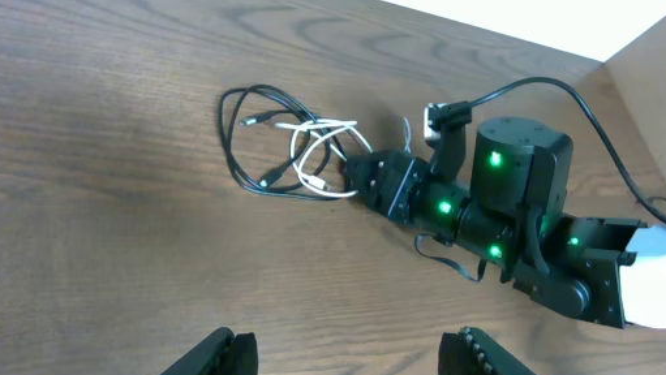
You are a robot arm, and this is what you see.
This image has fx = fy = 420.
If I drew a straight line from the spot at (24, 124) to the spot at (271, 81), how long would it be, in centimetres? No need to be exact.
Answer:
Approximately 25 cm.
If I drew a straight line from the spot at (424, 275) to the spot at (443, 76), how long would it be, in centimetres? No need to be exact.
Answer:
Approximately 34 cm.
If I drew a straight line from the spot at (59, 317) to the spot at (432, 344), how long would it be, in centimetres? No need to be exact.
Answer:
Approximately 35 cm.
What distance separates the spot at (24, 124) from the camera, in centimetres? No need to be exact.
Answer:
I'd say 37 cm.
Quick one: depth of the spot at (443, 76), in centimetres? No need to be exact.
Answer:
Somewhere near 67 cm.
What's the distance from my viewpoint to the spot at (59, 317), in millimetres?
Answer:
It's roughly 323 mm from the lens.
